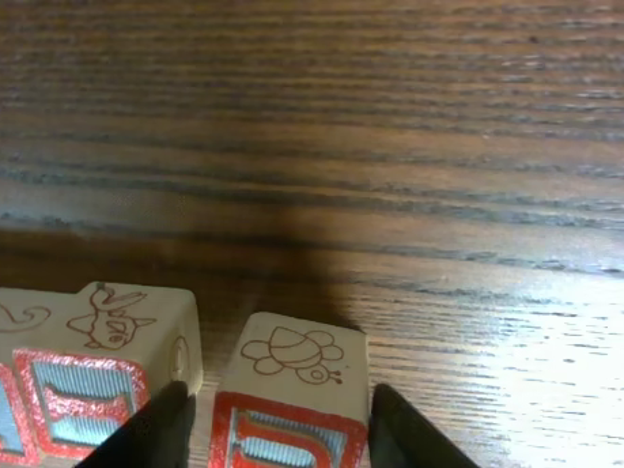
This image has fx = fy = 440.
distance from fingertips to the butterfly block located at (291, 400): 0.5 in.
